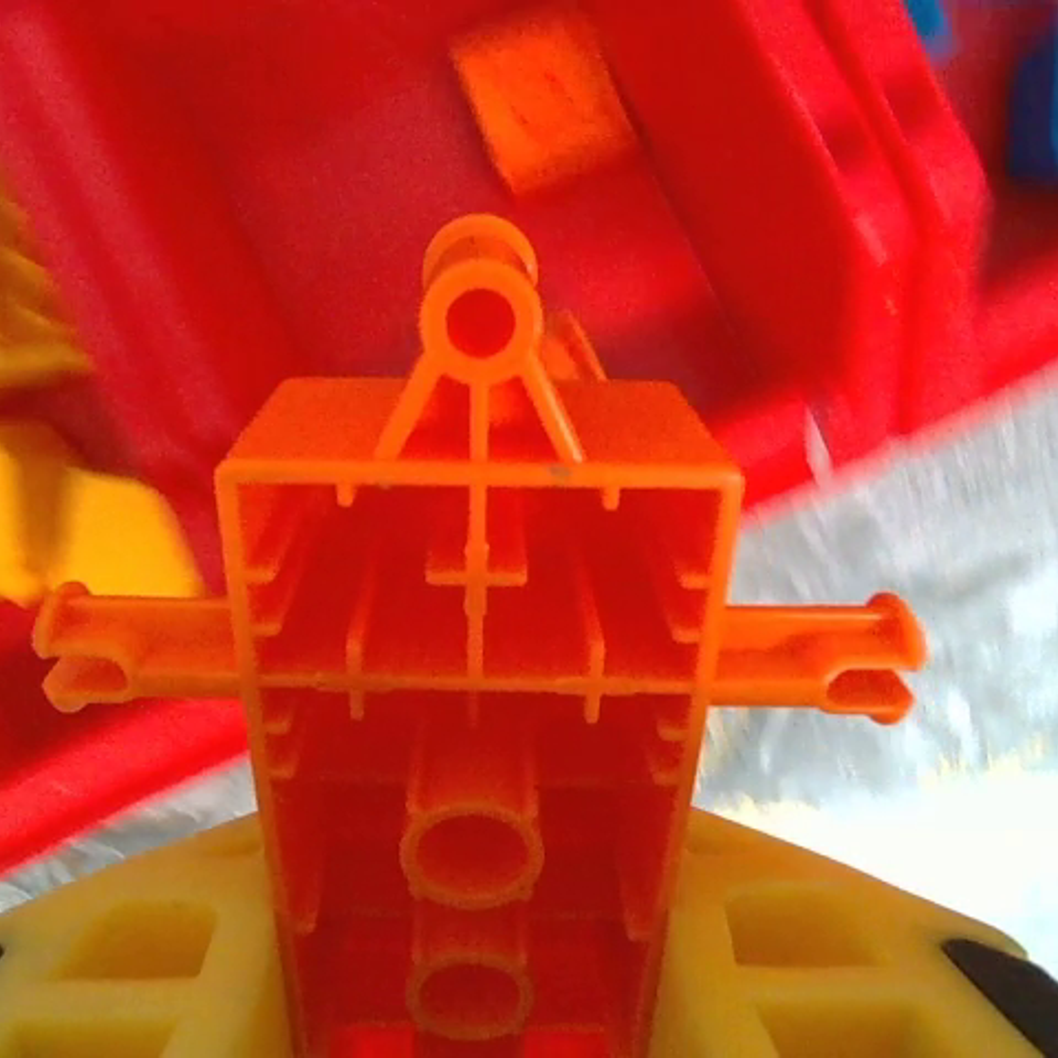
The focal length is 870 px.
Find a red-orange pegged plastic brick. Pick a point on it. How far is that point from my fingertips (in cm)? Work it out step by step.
Where the fingertips would meet: pixel (463, 855), depth ≈ 9.3 cm
Red-orange pegged plastic brick: pixel (477, 640), depth ≈ 5.5 cm
Forward = object depth - fingertip depth = 5.5 - 9.3 = -3.8 cm
Right of the fingertips ≈ 0.0 cm
Down from the fingertips ≈ -2.8 cm
Distance = sqrt(forward^2 + right^2 + down^2) = sqrt((-3.8)^2 + 0.0^2 + (-2.8)^2) = 4.7 cm
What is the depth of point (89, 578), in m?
0.200
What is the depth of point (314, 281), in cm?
22.0
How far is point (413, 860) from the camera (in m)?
0.058
